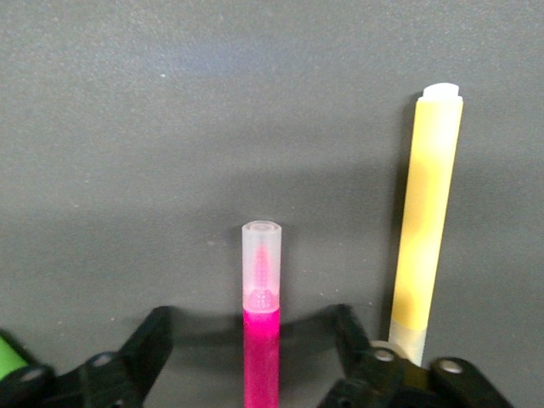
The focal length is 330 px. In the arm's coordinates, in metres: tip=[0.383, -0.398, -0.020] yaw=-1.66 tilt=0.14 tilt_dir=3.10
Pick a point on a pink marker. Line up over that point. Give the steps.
Pink marker: pixel (260, 326)
Going straight down, the gripper lands at: (253, 332)
Gap right in the image ~ 0.004 m
Gap up in the image ~ 0.018 m
Image right, in the arm's axes = (cos(yaw), sin(yaw)) = (cos(-1.66), sin(-1.66)) = (-0.089, -0.996)
Image up, in the arm's axes = (-sin(yaw), cos(yaw)) = (0.996, -0.089)
Move = gap right * image right + gap up * image up = 0.004 * (-0.089, -0.996) + 0.018 * (0.996, -0.089) = (0.018, -0.006) m
New position = tip + move = (0.383, -0.398) + (0.018, -0.006) = (0.401, -0.404) m
Length of the move = sqrt(0.018**2 + (-0.006)**2) = 0.019 m
Lined up before moving (within 0.02 m)? 0.019 < 0.02, so yes
